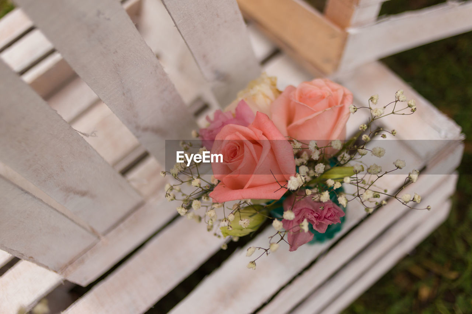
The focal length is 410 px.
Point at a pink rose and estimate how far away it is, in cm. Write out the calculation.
Location: (252, 161)
Edge pixels: (222, 201), (276, 127)
Size in pixels = sqrt((276 - 222)^2 + (201 - 127)^2) = 92 px
Real size ≈ 7.5 cm
Distance from the camera = focal length * real size / size in pixels = 410 * 7.5 / 92 = 33.4 cm
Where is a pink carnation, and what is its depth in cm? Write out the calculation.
Location: (311, 216)
Edge pixels: (285, 229), (336, 205)
Size in pixels = sqrt((336 - 285)^2 + (229 - 205)^2) = 56 px
Real size ≈ 4.9 cm
Distance from the camera = focal length * real size / size in pixels = 410 * 4.9 / 56 = 35.9 cm
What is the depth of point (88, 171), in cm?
38.3
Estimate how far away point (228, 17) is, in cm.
40.2
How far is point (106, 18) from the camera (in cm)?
31.9
